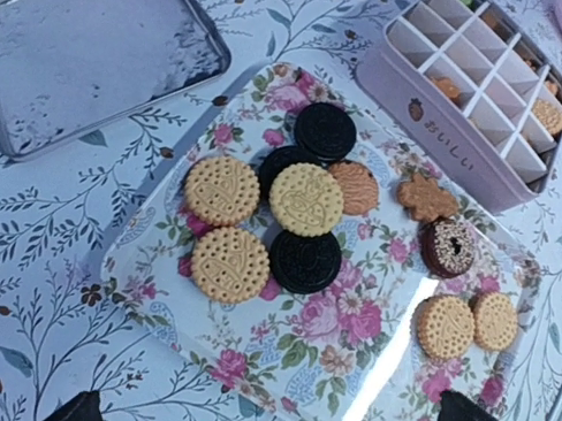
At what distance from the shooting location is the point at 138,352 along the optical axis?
0.220 metres

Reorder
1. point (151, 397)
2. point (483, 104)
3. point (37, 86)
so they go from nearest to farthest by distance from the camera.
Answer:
point (151, 397) → point (37, 86) → point (483, 104)

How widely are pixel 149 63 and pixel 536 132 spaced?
13.17 inches

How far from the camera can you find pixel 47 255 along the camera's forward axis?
22.2 centimetres

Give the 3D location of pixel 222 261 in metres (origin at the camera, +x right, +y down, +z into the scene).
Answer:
(-0.035, 0.031, 0.234)

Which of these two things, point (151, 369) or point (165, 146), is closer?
point (151, 369)

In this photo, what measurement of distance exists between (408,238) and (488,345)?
10.8cm

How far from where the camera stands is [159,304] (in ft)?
0.751

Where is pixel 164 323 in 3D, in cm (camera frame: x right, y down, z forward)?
(-7.1, 6.9, 22.4)

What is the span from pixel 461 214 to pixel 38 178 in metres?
0.321

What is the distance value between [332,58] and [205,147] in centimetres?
14.2

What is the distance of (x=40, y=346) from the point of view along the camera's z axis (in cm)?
20.5

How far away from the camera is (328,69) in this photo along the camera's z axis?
31.2cm

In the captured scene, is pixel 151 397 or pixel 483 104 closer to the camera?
pixel 151 397

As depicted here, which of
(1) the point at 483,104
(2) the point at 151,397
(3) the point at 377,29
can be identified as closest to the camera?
(2) the point at 151,397

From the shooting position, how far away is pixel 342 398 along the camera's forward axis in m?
0.238

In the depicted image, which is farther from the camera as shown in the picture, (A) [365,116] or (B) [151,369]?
(A) [365,116]

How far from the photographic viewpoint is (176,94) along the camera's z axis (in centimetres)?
27.2

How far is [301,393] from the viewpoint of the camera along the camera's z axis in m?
0.233

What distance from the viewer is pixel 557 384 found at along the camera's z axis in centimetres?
28.6

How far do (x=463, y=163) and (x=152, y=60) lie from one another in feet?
0.836

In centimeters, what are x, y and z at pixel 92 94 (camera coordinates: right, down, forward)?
(-13.7, -8.6, 25.7)

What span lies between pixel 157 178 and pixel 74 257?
7.6 cm
